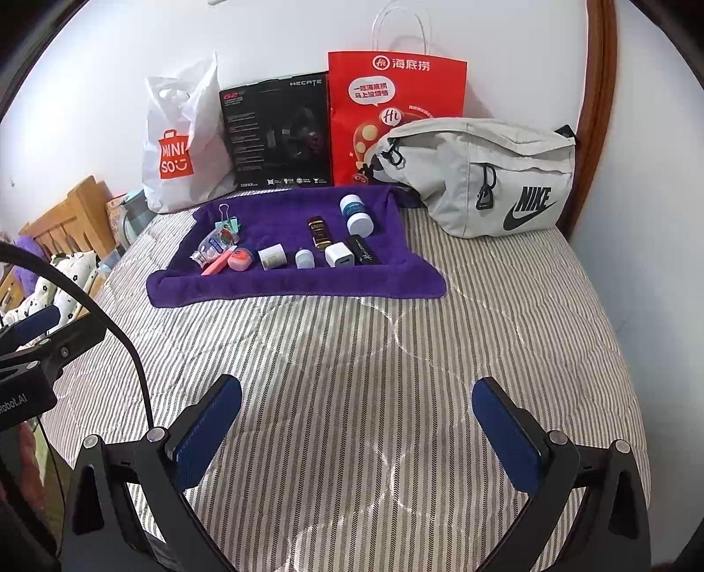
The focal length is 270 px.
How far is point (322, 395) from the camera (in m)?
0.242
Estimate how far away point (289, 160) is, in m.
0.467
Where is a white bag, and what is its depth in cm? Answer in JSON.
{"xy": [489, 177], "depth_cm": 31.6}
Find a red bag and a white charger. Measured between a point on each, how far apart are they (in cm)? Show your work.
Red bag: at (379, 92), depth ≈ 34.1 cm
White charger: at (338, 255), depth ≈ 32.7 cm
Offset in the image plane ≈ 28.5 cm
Depth offset = 34.1 - 32.7 = 1.4 cm
Total distance = sqrt(offset in the image plane^2 + depth offset^2) = sqrt(28.5^2 + 1.4^2) = 28.5 cm
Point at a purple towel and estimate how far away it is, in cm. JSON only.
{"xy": [272, 219], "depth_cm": 43.2}
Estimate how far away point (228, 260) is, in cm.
35.2
